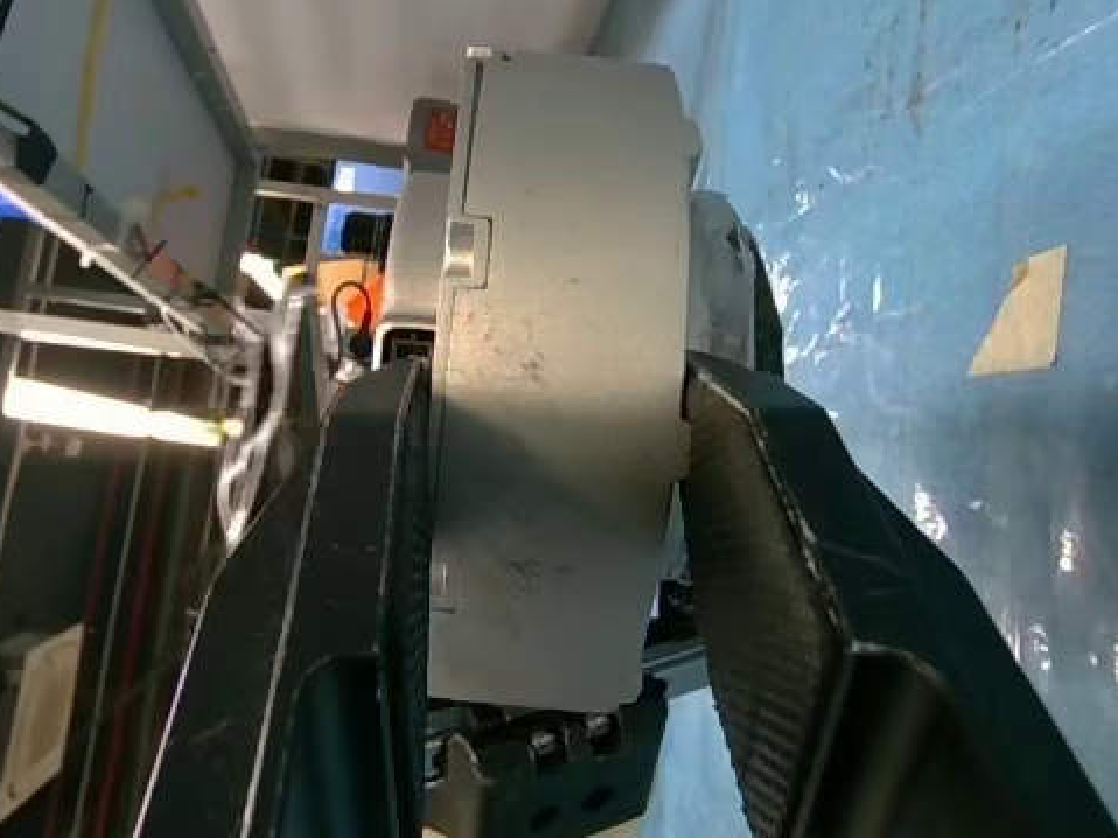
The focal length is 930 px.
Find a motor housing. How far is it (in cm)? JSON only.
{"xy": [556, 369], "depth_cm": 9.0}
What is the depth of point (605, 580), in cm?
9.0
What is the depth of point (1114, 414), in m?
0.166
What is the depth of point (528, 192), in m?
0.095
